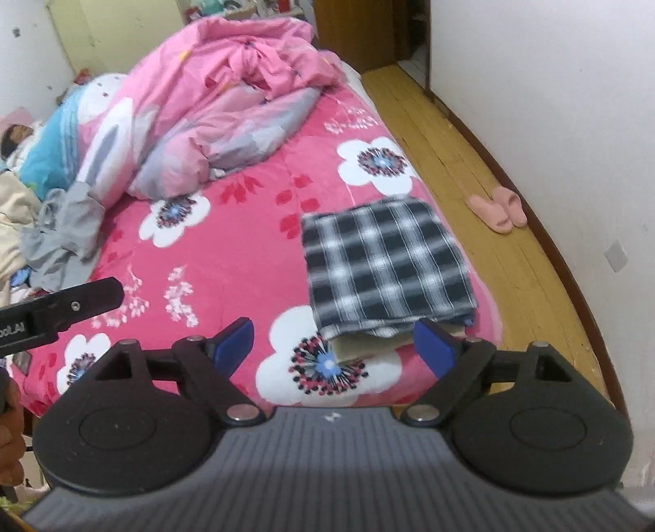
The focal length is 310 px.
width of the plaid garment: 241 mm
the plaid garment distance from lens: 460 mm
